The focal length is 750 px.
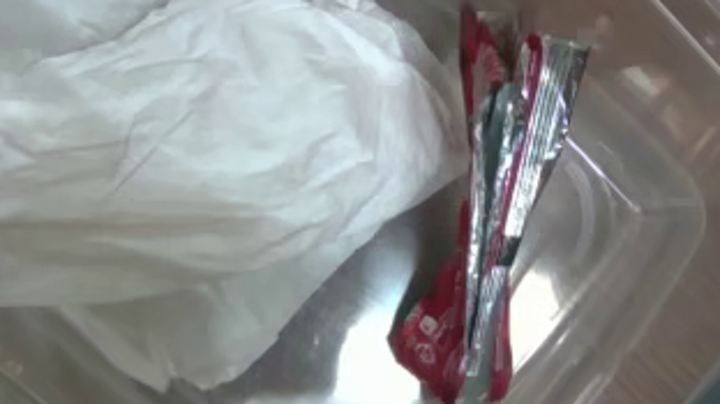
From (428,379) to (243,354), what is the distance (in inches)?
2.53

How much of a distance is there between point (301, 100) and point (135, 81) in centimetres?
5.0

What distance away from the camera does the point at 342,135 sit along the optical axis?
23.5cm

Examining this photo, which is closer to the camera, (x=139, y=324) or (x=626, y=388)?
(x=139, y=324)

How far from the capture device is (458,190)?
0.274m

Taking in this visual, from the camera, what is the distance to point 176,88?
230mm

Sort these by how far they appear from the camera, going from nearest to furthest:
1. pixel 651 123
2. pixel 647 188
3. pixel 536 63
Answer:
pixel 536 63
pixel 651 123
pixel 647 188

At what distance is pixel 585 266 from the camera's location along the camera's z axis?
285 mm

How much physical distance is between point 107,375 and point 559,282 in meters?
0.166

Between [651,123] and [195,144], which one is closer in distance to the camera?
[195,144]

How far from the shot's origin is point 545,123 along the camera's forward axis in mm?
205

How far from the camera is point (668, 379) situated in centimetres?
29.2

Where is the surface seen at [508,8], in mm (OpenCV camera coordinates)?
(53, -68, 276)

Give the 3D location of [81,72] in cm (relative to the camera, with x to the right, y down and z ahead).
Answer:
(-8.4, -3.8, 23.0)

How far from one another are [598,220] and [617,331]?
0.044 m

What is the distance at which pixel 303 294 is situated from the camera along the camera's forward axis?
24.5 cm

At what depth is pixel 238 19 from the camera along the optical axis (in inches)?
9.18

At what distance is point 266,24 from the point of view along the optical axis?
9.21 inches

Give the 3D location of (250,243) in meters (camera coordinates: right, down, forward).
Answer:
(-0.033, 0.013, 0.226)

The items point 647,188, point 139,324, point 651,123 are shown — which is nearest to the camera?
point 139,324

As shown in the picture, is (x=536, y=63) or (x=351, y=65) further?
(x=351, y=65)

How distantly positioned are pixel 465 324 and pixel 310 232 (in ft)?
0.184

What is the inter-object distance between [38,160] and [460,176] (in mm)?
140
